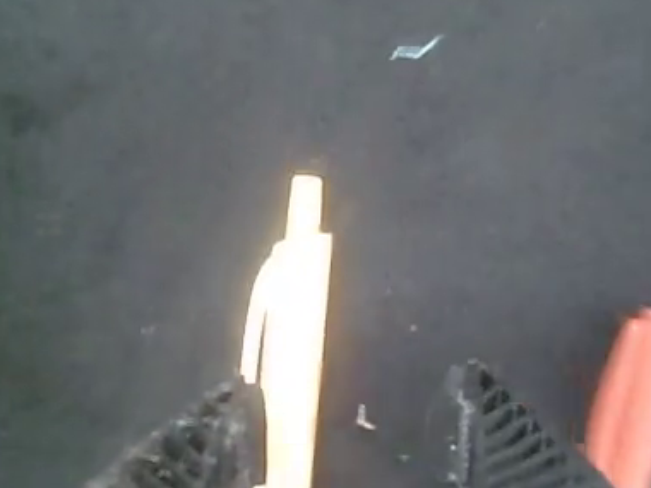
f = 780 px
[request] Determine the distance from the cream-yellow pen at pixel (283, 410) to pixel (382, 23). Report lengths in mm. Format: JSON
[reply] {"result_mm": 74}
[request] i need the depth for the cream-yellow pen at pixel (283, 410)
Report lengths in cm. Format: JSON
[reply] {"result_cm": 13}
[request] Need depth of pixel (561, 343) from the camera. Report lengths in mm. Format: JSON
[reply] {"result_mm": 158}
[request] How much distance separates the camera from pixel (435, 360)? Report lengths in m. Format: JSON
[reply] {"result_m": 0.15}
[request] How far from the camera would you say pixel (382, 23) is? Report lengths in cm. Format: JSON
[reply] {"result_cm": 15}
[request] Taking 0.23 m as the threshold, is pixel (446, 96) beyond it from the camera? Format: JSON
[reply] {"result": false}
